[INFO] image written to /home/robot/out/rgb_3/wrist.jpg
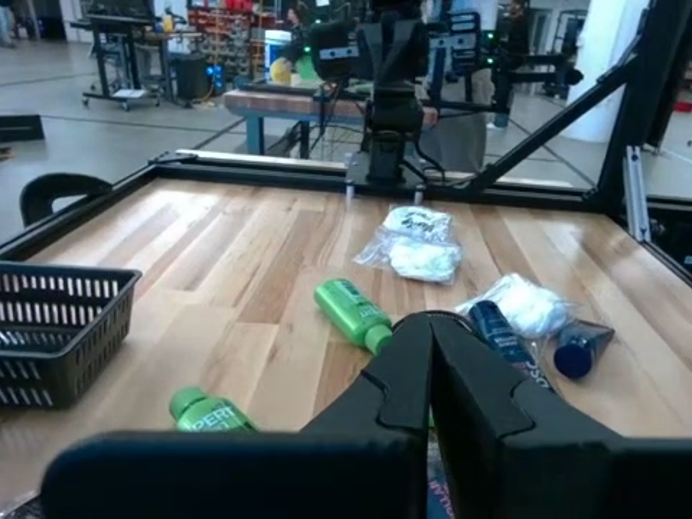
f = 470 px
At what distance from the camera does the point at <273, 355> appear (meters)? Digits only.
0.378
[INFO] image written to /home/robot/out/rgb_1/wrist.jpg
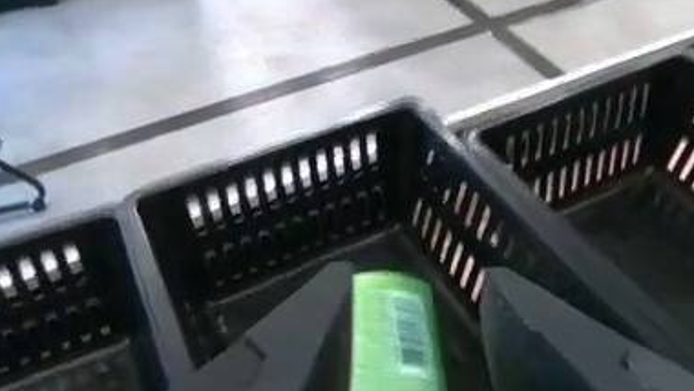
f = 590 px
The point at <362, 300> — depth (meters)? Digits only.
0.194
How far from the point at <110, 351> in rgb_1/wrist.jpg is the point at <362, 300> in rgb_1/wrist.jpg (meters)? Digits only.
0.095
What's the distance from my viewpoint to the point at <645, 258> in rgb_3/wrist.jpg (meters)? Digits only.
0.578
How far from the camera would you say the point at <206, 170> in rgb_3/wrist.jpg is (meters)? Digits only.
0.773
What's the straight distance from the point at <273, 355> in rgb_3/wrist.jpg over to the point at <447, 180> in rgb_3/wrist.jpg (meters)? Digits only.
0.490
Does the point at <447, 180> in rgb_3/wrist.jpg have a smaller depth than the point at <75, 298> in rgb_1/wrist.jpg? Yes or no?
no
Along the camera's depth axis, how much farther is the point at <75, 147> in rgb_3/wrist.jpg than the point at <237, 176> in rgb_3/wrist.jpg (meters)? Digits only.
2.919
